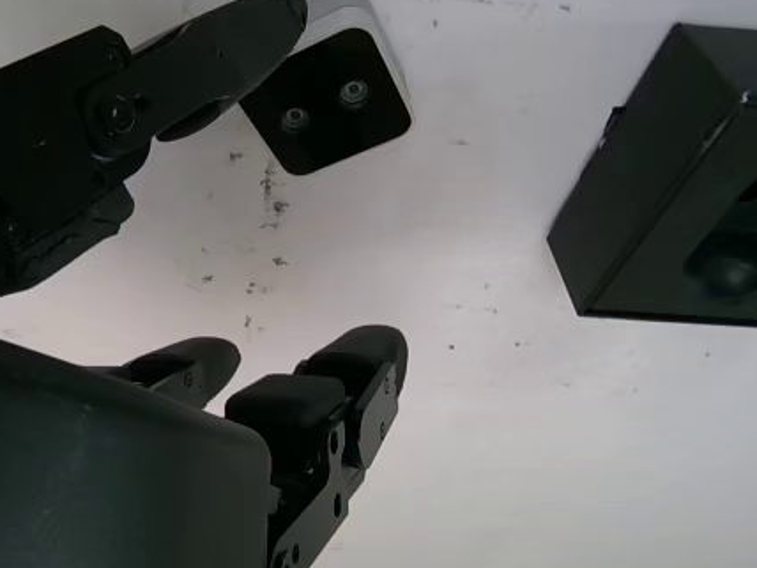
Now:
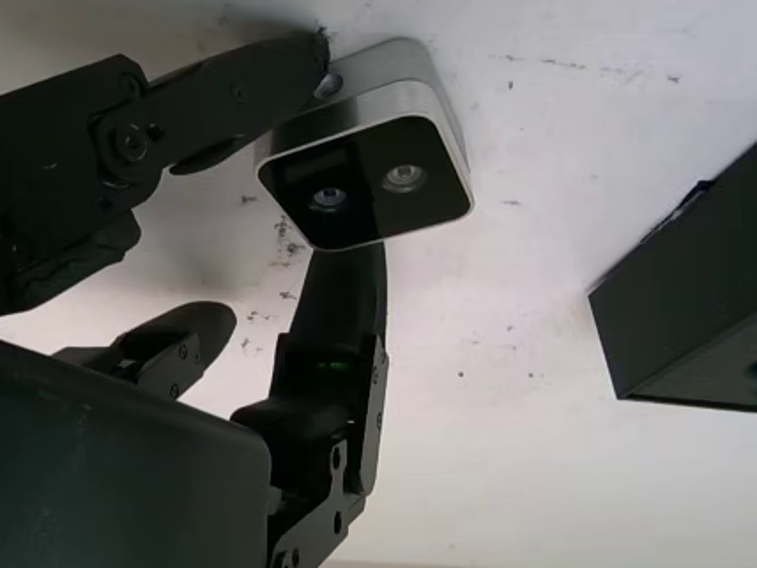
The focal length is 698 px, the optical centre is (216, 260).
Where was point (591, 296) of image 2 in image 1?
[549, 237]
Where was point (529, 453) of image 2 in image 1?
[536, 449]
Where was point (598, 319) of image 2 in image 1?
[556, 256]
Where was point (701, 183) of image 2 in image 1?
[615, 109]
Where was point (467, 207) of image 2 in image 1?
[410, 120]
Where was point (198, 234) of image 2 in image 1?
[196, 198]
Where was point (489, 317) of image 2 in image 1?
[464, 275]
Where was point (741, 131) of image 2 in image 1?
[634, 54]
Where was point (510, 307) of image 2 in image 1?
[481, 261]
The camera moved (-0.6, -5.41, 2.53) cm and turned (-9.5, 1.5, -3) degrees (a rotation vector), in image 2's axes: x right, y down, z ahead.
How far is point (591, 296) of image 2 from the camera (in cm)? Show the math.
In image 1: (549, 237)
Lens distortion: small
Without the rotation = (549, 237) rotated by (9.5, -1.5, 3) degrees = (536, 138)
Shift in y = 138 − 296 = -158 px
Pixels from centre = 138 − 260 = -122 px
Depth = (focal length × move down − pixels from centre × move ahead) / shift = (698 × (-5.41) − (-122) × 2.53) / (-158) = (-3776.18 − (-308.66)) / (-158) = -3467.52 / (-158) = 21.9 cm
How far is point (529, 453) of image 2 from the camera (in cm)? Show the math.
In image 1: (536, 449)
Lens distortion: small
Without the rotation = (536, 449) rotated by (9.5, -1.5, 3) degrees = (498, 343)
Shift in y = 343 − 453 = -110 px
Pixels from centre = 343 − 260 = 83 px
Depth = (focal length × move down − pixels from centre × move ahead) / shift = (698 × (-5.41) − 83 × 2.53) / (-110) = (-3776.18 − 209.99) / (-110) = -3986.17 / (-110) = 36.2 cm
